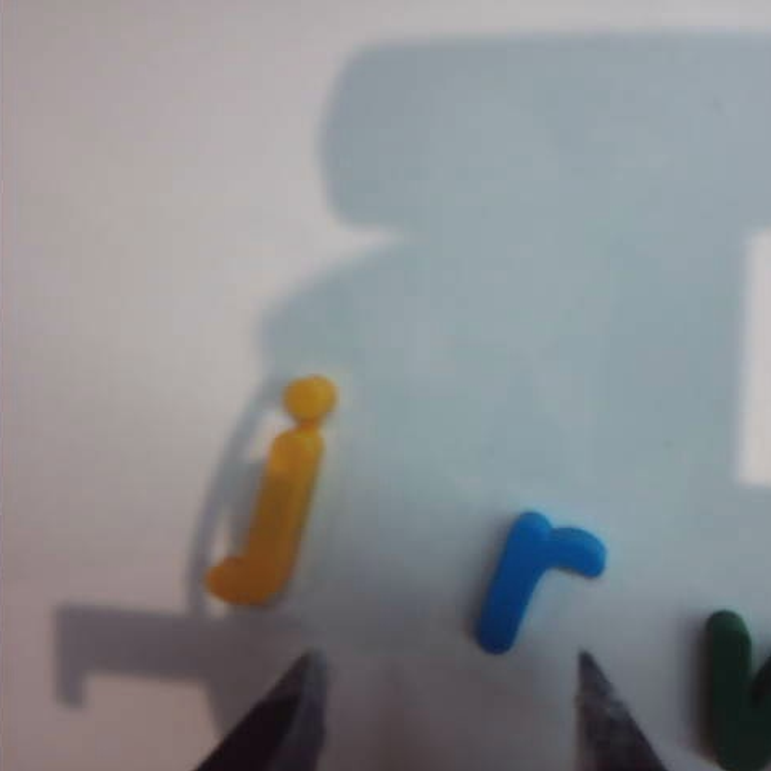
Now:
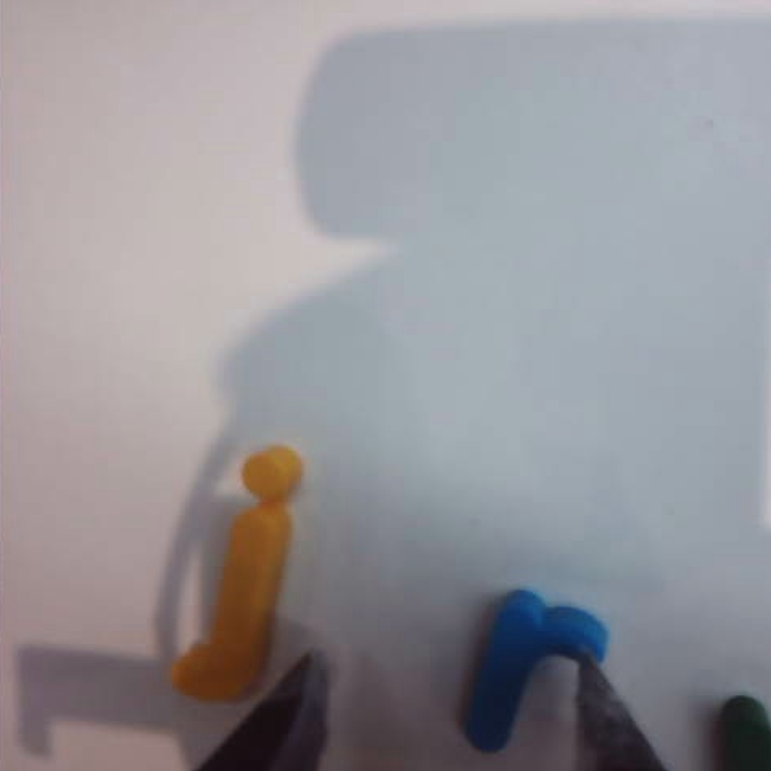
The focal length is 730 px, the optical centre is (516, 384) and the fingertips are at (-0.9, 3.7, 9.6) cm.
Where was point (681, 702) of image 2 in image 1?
[670, 615]
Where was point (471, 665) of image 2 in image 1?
[484, 574]
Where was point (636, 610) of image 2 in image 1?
[632, 531]
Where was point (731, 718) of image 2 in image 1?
[714, 630]
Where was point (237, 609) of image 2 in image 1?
[272, 521]
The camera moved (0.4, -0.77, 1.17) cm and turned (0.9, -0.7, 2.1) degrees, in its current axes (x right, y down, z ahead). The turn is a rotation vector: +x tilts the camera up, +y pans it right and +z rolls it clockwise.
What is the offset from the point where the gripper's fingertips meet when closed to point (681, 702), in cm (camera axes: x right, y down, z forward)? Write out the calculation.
Same point in image 1: (670, 615)
Lens distortion: small
With the camera's turn undone = (670, 615) rotated by (-0.9, 0.7, -2.1) degrees = (689, 622)
Parallax in y = 622 - 702 = -80 px
Pixels from centre = 622 - 384 = 238 px
Depth = (focal length · move down - pixels from centre · move ahead) / parallax = (730 · (-0.77) - 238 · 1.17) / (-80) = (-562.1 - 278.46) / (-80) = -840.56 / (-80) = 10.5 cm
Right of the camera = (x - centre x) · depth / focal length = (681 - 516) · 10.5 / 730 = 2.4 cm
Down from the camera = (y - centre y) · depth / focal length = (702 - 384) · 10.5 / 730 = 4.6 cm
From the fingertips = (right, down, depth) - fingertips = (2.4, 4.6, 10.5) - (-0.9, 3.7, 9.6) = (3.3, 0.9, 0.9) cm
Would closing now pinch that exact spot? maybe
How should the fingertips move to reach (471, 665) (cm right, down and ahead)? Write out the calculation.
Same point in image 1: (484, 574)
Lens distortion: small
With the camera's turn undone = (484, 574) rotated by (-0.9, 0.7, -2.1) degrees = (500, 587)
Parallax in y = 587 - 665 = -78 px
Pixels from centre = 587 - 384 = 203 px
Depth = (focal length · move down - pixels from centre · move ahead) / parallax = (730 · (-0.77) - 203 · 1.17) / (-78) = (-562.1 - 237.51) / (-78) = -799.61 / (-78) = 10.3 cm
Right of the camera = (x - centre x) · depth / focal length = (471 - 516) · 10.3 / 730 = -0.6 cm
Down from the camera = (y - centre y) · depth / focal length = (665 - 384) · 10.3 / 730 = 4.0 cm
From the fingertips = (right, down, depth) - fingertips = (-0.6, 4.0, 10.3) - (-0.9, 3.7, 9.6) = (0.3, 0.3, 0.7) cm
Would closing now pinch that exact spot? yes
